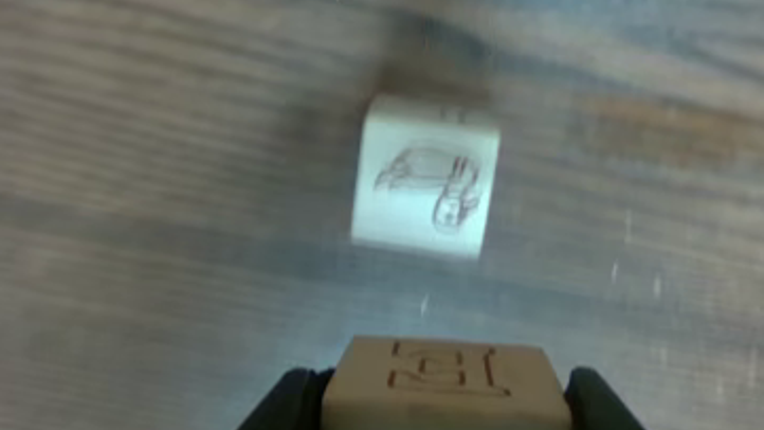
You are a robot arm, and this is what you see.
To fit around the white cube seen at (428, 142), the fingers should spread 0.030 m.
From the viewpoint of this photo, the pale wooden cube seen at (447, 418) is 0.078 m away.
